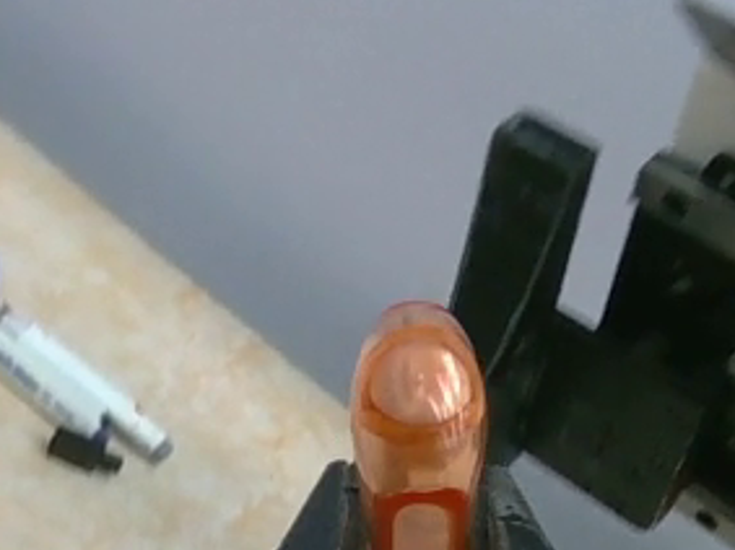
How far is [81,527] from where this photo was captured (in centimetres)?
49.1

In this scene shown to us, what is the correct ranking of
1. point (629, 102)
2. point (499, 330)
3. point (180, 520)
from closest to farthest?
point (499, 330) → point (180, 520) → point (629, 102)

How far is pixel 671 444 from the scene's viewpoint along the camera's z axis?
9.92 inches

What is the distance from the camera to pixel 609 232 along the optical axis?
0.700 meters

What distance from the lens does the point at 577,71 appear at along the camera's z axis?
0.683 m

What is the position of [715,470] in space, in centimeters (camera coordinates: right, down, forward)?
(8.4, 4.7, 26.5)

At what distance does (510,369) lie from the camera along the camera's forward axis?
0.806 ft

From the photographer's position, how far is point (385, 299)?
760 millimetres

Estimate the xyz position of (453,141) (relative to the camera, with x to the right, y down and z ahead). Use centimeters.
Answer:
(5.5, -8.4, 71.9)

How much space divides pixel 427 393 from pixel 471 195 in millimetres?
612

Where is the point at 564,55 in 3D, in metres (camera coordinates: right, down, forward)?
(0.120, -0.132, 0.683)

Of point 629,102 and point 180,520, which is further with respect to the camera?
point 629,102

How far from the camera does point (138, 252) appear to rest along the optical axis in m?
0.699

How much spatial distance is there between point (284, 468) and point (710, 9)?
46.8cm

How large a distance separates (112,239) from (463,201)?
0.221 metres

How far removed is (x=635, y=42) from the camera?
0.668m

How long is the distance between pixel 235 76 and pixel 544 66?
0.204 metres

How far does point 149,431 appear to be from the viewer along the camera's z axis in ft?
1.809

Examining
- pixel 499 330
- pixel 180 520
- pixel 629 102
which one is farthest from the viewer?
pixel 629 102

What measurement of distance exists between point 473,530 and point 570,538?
67.4 centimetres

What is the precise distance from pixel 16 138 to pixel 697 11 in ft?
1.950

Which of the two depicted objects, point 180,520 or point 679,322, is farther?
point 180,520

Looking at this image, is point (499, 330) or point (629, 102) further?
point (629, 102)
